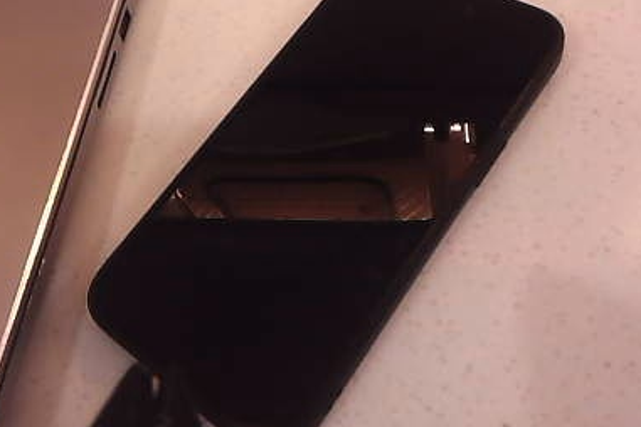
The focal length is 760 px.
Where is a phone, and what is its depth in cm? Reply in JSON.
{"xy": [271, 263], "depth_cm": 22.5}
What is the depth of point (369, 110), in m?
0.247
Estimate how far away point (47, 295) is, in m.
0.246
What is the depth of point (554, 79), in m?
0.251
